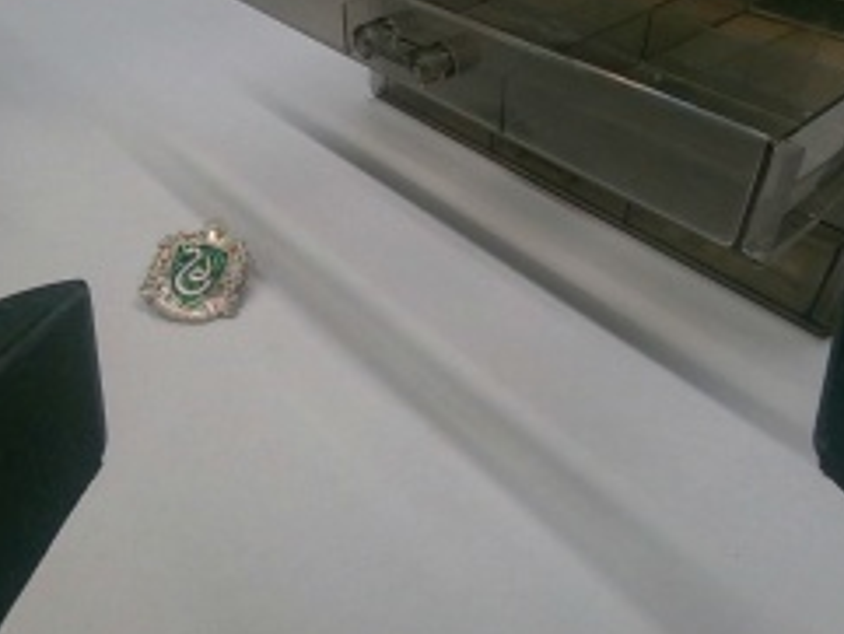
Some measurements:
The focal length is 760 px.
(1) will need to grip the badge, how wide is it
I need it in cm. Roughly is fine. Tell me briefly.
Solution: Approximately 3 cm.
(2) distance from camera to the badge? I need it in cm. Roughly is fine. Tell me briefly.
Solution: 25 cm or so.
